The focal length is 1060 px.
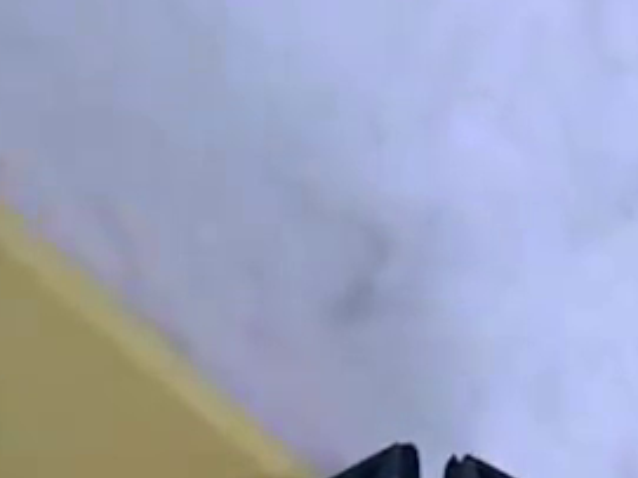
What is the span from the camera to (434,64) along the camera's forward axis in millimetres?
130

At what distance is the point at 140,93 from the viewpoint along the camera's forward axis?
0.136m

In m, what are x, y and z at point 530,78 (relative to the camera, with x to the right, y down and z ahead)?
(0.026, -0.020, 0.129)

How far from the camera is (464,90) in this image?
0.130m

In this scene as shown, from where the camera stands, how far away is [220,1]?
5.27 inches

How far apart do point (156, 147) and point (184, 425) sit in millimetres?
34

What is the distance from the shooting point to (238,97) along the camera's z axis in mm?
134

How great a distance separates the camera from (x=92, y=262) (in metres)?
0.137

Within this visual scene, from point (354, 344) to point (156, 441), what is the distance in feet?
0.086

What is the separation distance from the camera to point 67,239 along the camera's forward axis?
0.452ft

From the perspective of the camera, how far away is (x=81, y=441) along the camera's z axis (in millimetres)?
131

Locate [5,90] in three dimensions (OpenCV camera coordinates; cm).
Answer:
(-3.7, -1.8, 13.8)

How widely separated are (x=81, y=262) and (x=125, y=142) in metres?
0.016

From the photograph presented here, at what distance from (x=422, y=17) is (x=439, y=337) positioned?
0.039 metres

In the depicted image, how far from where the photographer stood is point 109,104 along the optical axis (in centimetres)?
13.6

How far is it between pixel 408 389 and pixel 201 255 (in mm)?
31

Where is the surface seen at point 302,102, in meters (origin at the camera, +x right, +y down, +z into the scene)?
(-0.002, -0.017, 0.133)

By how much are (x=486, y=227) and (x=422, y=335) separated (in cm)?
1.6
